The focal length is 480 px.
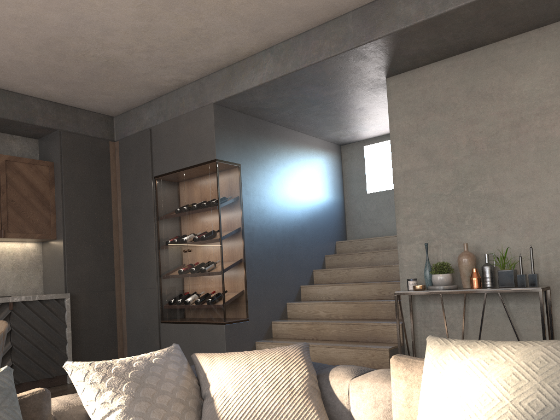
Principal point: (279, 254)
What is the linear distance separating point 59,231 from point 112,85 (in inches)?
65.9

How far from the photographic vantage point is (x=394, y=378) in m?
1.69

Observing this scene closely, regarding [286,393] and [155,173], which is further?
[155,173]

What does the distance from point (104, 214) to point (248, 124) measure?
6.58 feet

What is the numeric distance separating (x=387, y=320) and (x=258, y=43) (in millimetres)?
2787

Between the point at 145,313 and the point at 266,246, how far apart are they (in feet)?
5.13

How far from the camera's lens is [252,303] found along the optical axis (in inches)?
198

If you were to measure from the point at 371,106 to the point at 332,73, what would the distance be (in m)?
1.05

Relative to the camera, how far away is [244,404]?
1.78m

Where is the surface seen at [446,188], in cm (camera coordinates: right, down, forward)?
(141, -56, 408)

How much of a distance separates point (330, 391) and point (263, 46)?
3.40 metres

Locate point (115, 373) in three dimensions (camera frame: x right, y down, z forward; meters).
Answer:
(-0.59, 0.42, 1.72)

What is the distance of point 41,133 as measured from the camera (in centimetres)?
540

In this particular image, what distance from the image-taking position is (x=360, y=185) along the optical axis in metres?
6.48

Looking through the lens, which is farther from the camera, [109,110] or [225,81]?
[109,110]

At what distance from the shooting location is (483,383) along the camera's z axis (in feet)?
4.48

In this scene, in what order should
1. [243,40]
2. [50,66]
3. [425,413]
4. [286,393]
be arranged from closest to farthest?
[425,413] < [286,393] < [243,40] < [50,66]

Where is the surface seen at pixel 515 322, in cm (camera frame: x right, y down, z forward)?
(182, 53, 374)

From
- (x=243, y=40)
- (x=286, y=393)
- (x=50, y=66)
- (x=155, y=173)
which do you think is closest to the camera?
(x=286, y=393)

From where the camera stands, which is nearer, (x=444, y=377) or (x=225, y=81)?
(x=444, y=377)

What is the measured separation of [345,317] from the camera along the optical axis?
196 inches

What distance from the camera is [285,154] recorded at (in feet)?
18.6

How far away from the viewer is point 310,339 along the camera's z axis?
16.1 ft
